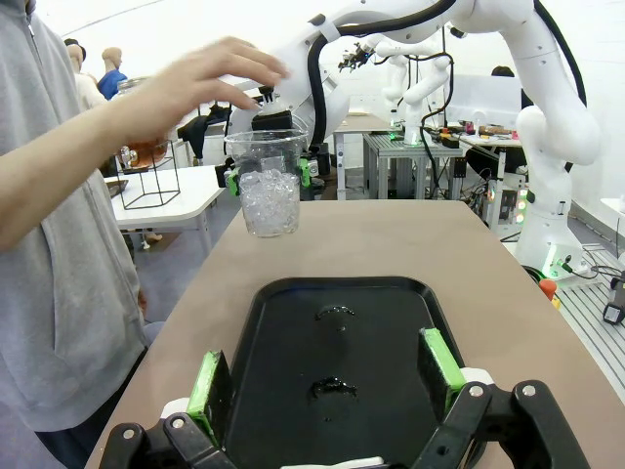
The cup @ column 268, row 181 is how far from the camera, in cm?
35.0
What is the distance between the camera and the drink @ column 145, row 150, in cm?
90.3
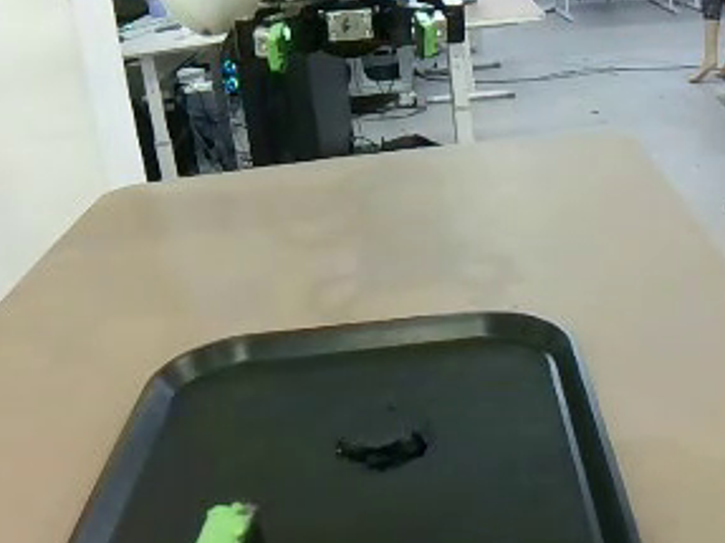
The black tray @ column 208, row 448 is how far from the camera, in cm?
50.5
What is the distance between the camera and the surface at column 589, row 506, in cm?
41.1
